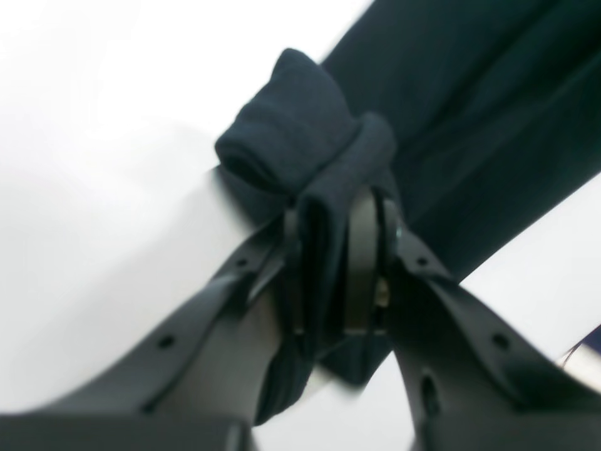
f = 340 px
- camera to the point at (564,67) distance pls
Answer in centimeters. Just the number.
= 18.2
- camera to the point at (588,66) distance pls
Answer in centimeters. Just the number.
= 18.0
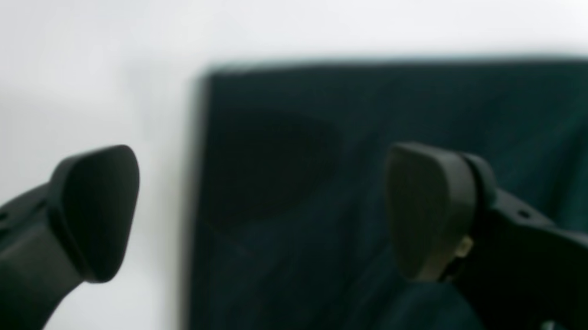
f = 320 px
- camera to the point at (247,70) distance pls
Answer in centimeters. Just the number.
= 14.5
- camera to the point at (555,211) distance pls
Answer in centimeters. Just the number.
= 17.4
